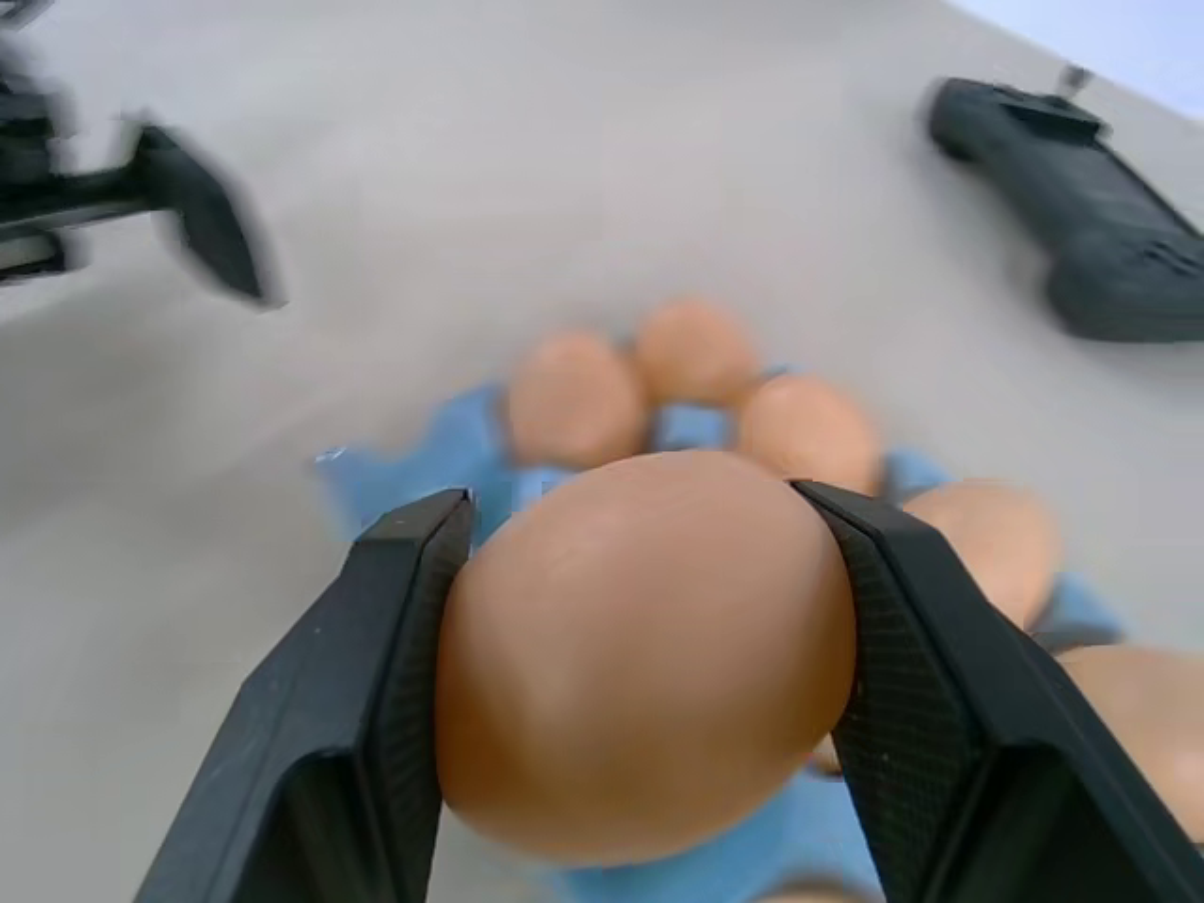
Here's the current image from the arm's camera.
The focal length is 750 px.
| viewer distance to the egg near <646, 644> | 7.1 centimetres |
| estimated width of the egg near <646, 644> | 4.3 centimetres |
